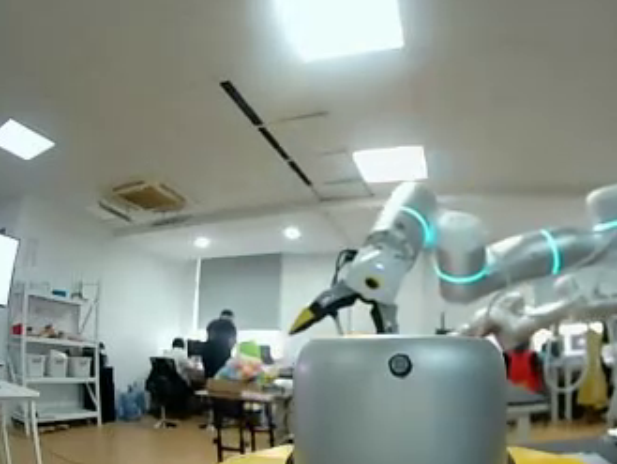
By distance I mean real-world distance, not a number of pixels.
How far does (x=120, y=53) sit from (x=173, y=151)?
129.2 centimetres

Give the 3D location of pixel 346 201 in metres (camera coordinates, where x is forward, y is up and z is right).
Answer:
(4.313, 0.326, 0.401)

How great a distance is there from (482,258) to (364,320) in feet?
14.390

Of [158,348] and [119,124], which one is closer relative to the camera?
[119,124]

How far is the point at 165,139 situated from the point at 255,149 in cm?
79.3

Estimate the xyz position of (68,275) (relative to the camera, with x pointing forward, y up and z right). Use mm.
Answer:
(4410, -420, -3127)

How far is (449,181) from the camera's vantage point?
148.56 inches

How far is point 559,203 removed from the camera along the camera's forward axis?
3.772 meters

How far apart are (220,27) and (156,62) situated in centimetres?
52.9

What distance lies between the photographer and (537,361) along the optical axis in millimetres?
3697

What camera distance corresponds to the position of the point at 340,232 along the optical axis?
5.007 meters

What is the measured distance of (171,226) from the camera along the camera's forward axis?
4.996 meters

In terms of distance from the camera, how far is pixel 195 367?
16.902 feet

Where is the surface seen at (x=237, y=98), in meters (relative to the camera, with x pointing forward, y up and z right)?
(2.649, 0.923, -0.529)

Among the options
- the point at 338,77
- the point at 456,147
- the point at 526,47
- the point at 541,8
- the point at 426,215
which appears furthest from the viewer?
the point at 456,147

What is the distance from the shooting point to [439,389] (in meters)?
0.071

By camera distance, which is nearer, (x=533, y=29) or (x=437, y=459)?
(x=437, y=459)

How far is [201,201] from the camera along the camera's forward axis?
14.818 feet

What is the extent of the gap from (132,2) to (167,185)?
2.438 meters

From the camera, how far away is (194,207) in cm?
466.3

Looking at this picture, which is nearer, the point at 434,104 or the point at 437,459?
the point at 437,459

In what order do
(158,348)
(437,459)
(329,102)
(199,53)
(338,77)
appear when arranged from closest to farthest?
(437,459)
(199,53)
(338,77)
(329,102)
(158,348)

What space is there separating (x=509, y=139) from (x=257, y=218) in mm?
2890
